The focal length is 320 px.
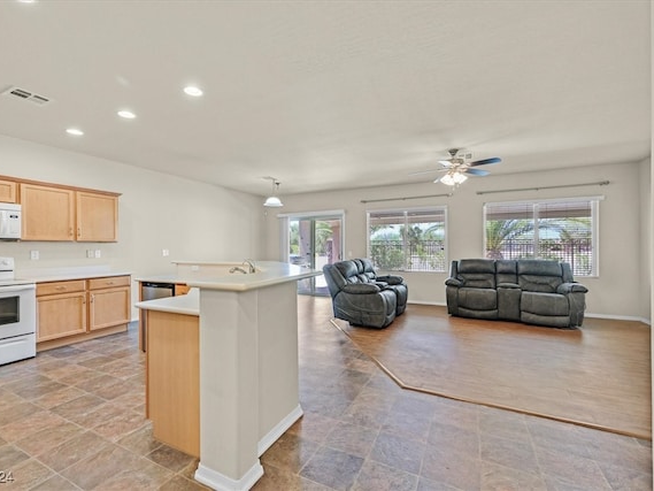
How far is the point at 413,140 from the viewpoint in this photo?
419 cm

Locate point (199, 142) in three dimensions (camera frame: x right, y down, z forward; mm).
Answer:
(-1661, -1340, 4089)

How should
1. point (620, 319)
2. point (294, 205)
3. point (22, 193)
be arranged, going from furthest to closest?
1. point (294, 205)
2. point (620, 319)
3. point (22, 193)

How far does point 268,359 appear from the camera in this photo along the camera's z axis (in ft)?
6.55

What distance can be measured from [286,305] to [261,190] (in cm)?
575

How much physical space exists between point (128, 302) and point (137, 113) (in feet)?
9.06

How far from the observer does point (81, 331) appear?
3972 mm

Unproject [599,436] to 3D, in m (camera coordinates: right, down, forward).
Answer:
(1.80, 1.26, 2.17)

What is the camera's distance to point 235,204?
7.51 m

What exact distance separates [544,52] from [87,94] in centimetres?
371

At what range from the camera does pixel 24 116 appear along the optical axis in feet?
10.6

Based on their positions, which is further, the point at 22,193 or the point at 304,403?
the point at 22,193

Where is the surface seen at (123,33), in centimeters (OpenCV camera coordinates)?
(-132, -137, 202)

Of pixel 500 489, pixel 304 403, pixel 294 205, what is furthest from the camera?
pixel 294 205

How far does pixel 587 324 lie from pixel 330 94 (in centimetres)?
530

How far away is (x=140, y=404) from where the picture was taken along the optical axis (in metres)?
2.49

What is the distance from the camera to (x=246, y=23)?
1.96m

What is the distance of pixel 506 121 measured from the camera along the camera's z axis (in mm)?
3579

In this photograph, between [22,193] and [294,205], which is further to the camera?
[294,205]

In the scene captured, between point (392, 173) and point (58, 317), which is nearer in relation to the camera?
point (58, 317)

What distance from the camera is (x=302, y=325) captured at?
5.10 m

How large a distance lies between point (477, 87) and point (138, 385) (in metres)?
3.99

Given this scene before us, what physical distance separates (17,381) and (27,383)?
14 centimetres
